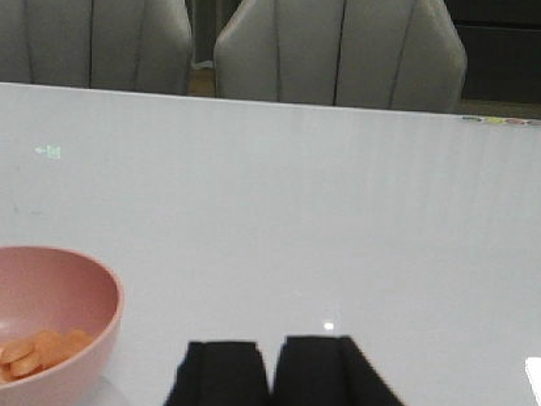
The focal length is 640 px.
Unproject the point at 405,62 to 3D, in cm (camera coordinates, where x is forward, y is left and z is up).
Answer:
(118.1, -24.4, 25.5)

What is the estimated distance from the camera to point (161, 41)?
122.7cm

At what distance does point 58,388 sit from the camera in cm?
29.5

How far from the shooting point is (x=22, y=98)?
2.835 ft

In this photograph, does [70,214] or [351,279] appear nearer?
[351,279]

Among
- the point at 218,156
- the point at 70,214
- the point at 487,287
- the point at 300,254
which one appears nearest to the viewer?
the point at 487,287

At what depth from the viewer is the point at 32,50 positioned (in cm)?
130.6

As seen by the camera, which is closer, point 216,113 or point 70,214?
point 70,214

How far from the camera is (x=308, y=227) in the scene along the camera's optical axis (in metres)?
0.559

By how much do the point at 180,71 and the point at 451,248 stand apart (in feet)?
2.645

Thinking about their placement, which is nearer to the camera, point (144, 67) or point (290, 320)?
point (290, 320)

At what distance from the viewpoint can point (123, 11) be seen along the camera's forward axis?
1.284 metres

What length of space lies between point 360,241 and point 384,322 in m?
0.113

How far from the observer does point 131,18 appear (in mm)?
1279

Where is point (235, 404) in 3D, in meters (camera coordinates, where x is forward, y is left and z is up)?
(0.095, 0.005, -0.030)

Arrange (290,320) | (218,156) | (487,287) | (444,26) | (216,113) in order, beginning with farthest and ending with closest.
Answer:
(444,26)
(216,113)
(218,156)
(487,287)
(290,320)

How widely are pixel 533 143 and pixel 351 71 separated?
0.523m

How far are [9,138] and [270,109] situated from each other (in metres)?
0.330

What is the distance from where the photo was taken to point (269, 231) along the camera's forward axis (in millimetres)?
548

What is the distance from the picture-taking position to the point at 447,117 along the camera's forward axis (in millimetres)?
853

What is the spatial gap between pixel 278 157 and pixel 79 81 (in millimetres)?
782

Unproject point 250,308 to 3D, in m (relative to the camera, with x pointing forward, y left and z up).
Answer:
(0.443, 0.014, -0.073)

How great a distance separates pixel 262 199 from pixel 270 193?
0.061 ft
